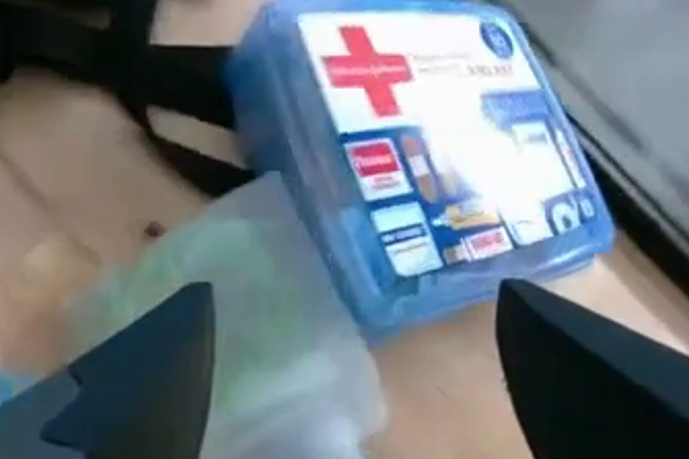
Prompt: Give the pixel coordinates of the crumpled pale plastic bag.
Response: (237, 320)

